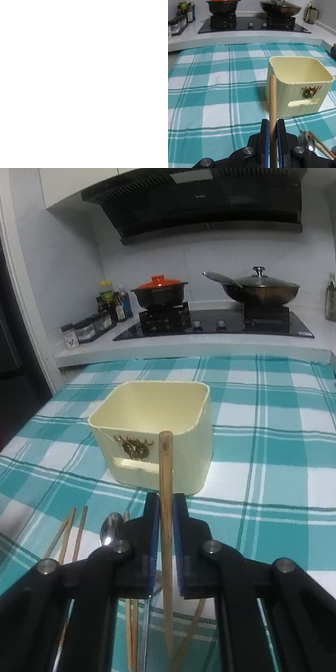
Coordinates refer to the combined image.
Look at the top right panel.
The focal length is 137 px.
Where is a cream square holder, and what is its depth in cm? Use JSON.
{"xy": [300, 88], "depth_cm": 30.9}
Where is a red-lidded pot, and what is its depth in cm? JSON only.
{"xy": [223, 5], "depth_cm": 72.0}
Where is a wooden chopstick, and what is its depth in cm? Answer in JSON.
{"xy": [272, 101], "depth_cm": 14.3}
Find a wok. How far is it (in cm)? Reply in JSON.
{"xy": [280, 6], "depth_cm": 77.4}
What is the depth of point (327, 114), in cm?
40.0
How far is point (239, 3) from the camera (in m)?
1.02
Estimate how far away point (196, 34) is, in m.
0.65
